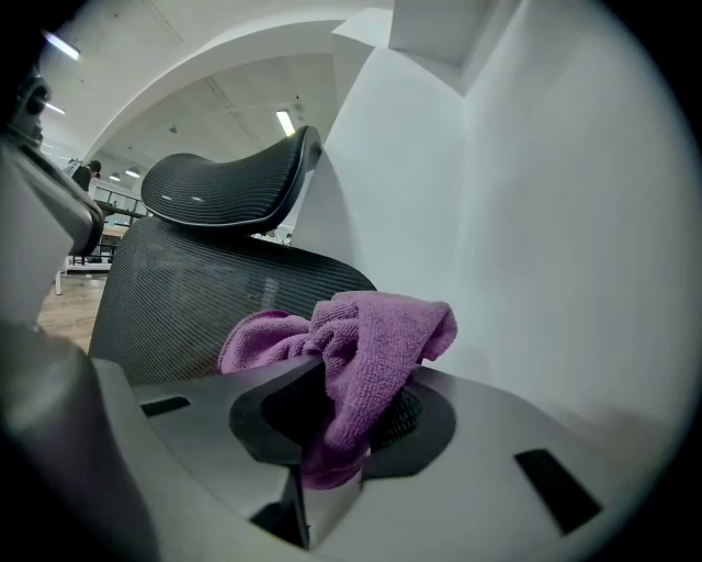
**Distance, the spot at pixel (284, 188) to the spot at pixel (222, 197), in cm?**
10.9 cm

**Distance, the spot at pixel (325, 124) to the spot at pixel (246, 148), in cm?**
222.2 cm

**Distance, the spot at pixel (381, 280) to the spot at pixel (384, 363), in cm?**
11.8 cm

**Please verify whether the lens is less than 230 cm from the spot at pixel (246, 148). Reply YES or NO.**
NO

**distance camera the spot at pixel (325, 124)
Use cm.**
223.6 cm

